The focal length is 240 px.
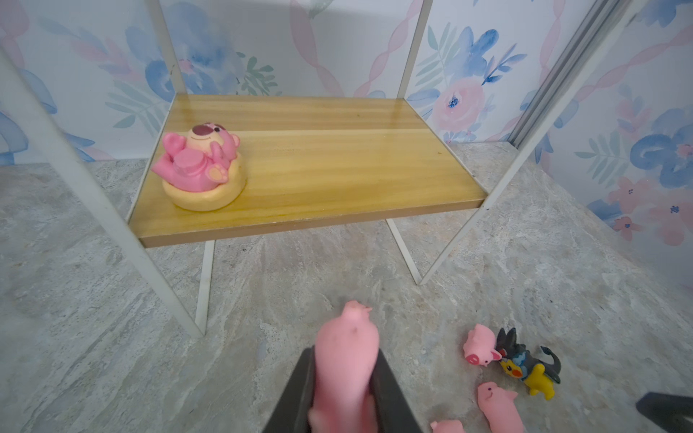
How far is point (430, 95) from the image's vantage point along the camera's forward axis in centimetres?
55.5

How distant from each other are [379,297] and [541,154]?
0.654m

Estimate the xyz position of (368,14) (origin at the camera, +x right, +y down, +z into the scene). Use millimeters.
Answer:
(46, -330, 415)

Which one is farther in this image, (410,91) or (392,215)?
(410,91)

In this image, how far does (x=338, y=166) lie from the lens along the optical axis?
22.9cm

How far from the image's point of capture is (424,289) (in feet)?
1.123

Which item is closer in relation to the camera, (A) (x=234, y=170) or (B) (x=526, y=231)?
(A) (x=234, y=170)

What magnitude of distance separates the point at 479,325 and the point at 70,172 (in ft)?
1.223

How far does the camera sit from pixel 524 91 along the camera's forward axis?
2.006 feet

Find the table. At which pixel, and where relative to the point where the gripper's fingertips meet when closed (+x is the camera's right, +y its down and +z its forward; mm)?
(93, 300), offset (-285, 36, 182)

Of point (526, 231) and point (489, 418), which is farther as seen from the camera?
point (526, 231)

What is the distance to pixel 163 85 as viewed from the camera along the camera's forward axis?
1.309ft

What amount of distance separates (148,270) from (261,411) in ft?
0.540

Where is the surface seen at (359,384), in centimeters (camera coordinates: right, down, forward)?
(0.6, 4.8, 7.5)

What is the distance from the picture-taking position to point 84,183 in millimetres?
119

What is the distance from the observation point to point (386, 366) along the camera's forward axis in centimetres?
8.1

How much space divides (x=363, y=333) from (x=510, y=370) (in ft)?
0.931

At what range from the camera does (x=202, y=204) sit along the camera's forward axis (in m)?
0.169
